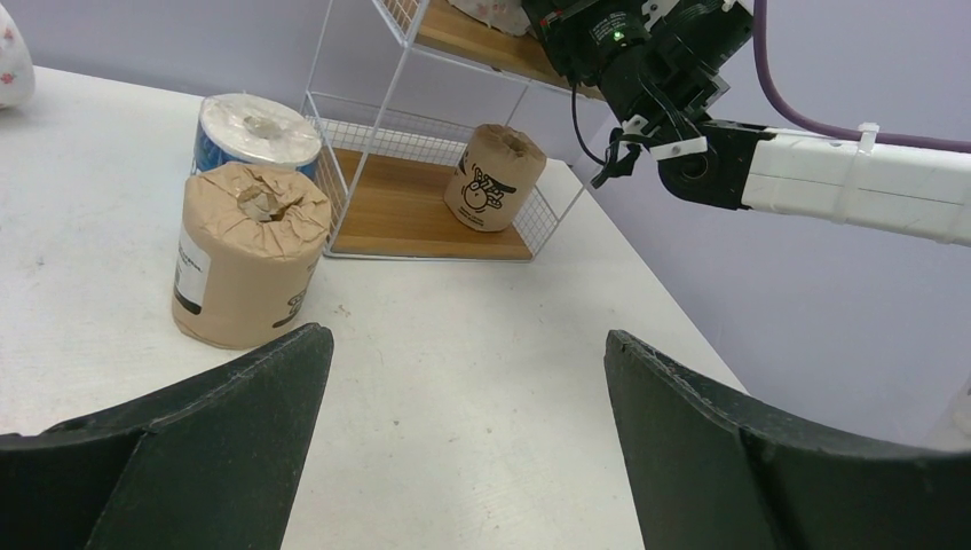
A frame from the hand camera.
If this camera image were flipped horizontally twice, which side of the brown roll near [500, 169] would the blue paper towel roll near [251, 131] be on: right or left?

left

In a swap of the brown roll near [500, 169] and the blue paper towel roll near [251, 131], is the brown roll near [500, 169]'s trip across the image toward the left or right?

left

